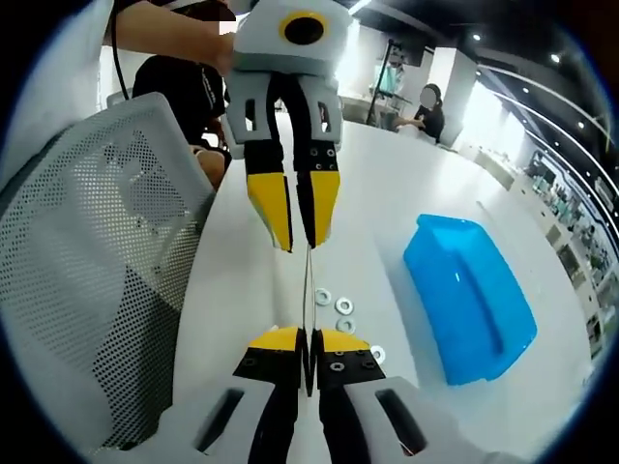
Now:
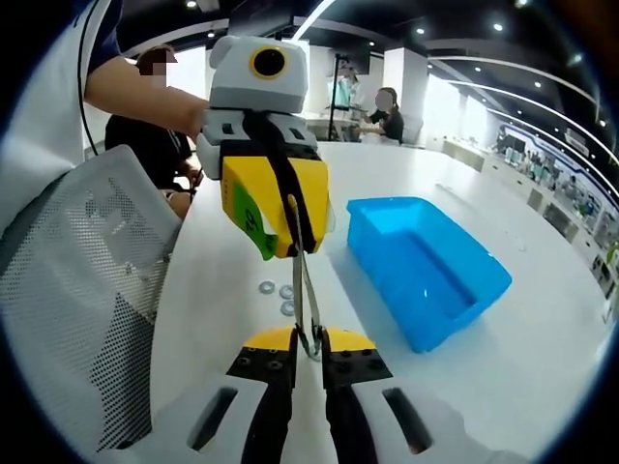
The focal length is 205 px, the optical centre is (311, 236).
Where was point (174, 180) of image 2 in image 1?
[202, 136]
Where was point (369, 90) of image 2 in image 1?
[415, 83]
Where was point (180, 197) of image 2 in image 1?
[209, 156]
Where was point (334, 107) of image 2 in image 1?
[378, 91]
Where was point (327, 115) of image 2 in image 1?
[369, 97]
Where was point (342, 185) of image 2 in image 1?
[393, 181]
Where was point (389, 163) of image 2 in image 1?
[434, 166]
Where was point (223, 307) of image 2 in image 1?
[269, 314]
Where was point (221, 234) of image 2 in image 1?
hidden
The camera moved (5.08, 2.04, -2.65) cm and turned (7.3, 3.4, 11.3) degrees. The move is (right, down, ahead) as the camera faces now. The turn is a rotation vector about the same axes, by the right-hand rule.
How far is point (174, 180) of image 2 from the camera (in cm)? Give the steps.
In image 1: (202, 136)
Lens distortion: too large to triangulate
Estimated depth ≈ 88.3 cm
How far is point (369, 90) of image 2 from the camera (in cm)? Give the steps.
In image 1: (415, 83)
Lens distortion: too large to triangulate
Estimated depth ≈ 329.2 cm
